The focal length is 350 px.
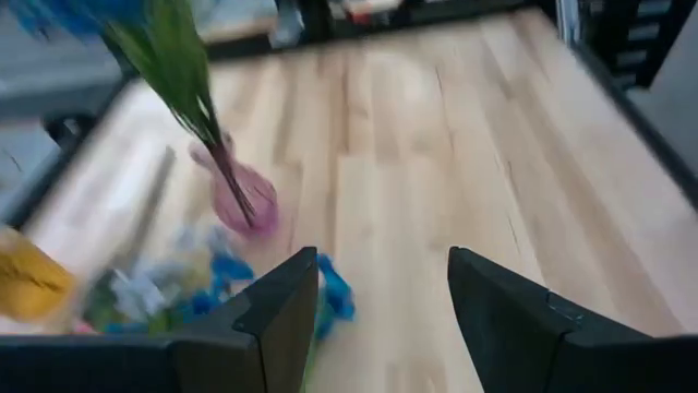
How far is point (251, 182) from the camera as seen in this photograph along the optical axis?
1.084 feet

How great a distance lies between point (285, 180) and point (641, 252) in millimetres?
348

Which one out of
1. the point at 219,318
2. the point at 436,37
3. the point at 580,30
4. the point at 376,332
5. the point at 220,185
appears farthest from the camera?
the point at 436,37

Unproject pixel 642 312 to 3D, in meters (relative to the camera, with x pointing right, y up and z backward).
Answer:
(0.215, -0.084, -0.259)

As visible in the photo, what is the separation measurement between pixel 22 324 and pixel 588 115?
2.094ft

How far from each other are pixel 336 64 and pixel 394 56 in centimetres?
9.2

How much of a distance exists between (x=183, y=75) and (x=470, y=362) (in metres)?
0.272

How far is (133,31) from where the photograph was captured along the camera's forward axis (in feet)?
0.539

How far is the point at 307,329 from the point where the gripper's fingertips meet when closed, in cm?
3.2

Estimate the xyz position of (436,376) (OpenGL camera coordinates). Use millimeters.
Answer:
(62, -129, -258)

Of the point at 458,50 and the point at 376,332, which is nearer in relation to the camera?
the point at 376,332

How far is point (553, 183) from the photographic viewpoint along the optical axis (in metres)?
0.345

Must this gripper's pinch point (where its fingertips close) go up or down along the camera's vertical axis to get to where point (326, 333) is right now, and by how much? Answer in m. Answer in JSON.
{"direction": "down", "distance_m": 0.091}

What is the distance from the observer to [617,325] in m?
0.062

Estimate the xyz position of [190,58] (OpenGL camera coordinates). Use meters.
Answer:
(-0.089, 0.078, -0.194)

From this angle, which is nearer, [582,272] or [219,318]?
[219,318]

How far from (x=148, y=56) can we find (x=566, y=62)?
491 millimetres

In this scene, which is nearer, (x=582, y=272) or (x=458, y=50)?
(x=582, y=272)

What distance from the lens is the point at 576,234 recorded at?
1.009 feet

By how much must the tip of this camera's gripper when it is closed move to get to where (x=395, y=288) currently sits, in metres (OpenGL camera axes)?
(0.027, -0.058, -0.196)

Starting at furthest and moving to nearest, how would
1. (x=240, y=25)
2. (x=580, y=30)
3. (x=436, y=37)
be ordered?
1. (x=240, y=25)
2. (x=436, y=37)
3. (x=580, y=30)

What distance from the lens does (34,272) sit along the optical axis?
1.120ft

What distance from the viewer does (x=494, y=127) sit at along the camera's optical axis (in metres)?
0.410

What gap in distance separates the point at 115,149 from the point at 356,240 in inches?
16.34

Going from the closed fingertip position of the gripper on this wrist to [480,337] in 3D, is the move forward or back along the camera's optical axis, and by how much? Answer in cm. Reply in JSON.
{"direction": "back", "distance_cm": 2.5}

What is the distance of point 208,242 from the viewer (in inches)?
14.75

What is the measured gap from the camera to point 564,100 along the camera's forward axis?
41.7cm
